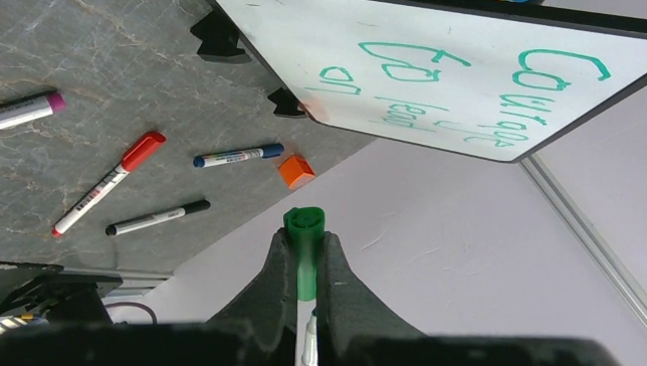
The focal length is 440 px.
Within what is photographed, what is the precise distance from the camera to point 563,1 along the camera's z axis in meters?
0.717

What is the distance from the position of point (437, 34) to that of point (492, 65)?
0.127 feet

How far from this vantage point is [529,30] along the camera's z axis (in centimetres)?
17.5

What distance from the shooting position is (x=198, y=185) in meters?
0.504

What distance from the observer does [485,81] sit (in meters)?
0.240

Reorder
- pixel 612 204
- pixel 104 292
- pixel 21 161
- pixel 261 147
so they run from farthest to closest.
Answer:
pixel 612 204
pixel 104 292
pixel 261 147
pixel 21 161

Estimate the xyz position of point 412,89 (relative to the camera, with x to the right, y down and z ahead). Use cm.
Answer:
(5.8, -6.1, 28.7)

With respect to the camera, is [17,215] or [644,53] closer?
[644,53]

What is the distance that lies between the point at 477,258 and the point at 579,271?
0.636 feet

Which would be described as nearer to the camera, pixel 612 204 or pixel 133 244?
pixel 133 244

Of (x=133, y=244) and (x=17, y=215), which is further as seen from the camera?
(x=133, y=244)

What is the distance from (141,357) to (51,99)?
0.815 ft

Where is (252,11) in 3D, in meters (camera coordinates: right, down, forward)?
(-0.037, -0.088, 0.223)

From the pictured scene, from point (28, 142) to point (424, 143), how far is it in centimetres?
33.6

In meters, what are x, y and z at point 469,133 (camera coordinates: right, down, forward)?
(0.118, -0.040, 0.355)

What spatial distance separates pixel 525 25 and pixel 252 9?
0.128 meters

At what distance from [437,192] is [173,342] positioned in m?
0.870

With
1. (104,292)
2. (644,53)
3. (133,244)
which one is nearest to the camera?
(644,53)

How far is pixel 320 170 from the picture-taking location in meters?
0.806

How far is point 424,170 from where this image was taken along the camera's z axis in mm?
883

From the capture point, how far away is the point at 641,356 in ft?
2.637

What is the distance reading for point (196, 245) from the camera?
2.491ft

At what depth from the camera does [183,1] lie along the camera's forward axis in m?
0.241
